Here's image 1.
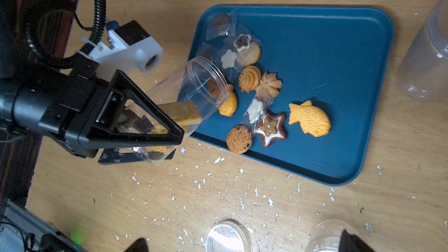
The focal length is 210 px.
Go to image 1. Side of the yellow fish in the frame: right.
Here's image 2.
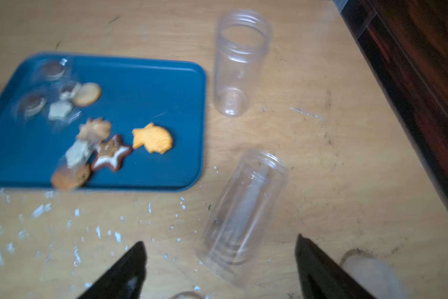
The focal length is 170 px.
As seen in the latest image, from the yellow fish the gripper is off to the right.
